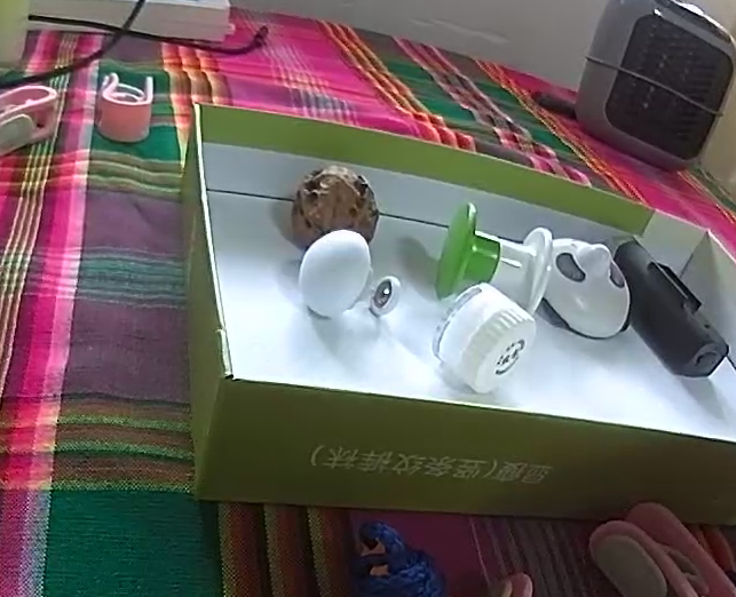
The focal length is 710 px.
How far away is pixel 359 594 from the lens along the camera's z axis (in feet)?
0.403

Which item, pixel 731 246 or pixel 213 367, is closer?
pixel 213 367

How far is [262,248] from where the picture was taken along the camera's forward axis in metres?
0.231

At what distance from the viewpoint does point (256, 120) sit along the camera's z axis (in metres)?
0.244

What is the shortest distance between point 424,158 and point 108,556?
7.49 inches

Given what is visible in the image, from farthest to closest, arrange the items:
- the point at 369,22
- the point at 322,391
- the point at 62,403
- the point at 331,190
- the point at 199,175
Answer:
the point at 369,22 > the point at 331,190 > the point at 199,175 > the point at 62,403 > the point at 322,391

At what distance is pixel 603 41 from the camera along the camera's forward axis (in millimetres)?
489

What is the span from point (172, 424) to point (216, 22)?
345 millimetres

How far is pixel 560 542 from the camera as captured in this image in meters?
0.170

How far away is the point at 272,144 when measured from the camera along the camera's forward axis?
249mm

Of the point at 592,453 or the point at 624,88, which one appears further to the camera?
the point at 624,88

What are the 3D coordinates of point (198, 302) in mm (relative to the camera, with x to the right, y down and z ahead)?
(-41, 0, 167)

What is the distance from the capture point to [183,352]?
0.180 meters

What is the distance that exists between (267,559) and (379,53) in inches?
17.93

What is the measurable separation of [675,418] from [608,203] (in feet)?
0.332

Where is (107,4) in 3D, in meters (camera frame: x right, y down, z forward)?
(-0.148, -0.193, 0.394)

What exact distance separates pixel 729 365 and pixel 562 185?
0.349 ft

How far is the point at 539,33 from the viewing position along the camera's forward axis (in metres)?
0.698

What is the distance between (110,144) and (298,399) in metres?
0.186

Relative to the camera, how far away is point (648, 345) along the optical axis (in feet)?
0.881

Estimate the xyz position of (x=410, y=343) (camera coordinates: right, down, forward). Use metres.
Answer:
(0.013, 0.013, 0.213)

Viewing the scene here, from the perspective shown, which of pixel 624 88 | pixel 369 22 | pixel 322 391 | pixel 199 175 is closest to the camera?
pixel 322 391

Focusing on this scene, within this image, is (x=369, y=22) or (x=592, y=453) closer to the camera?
(x=592, y=453)
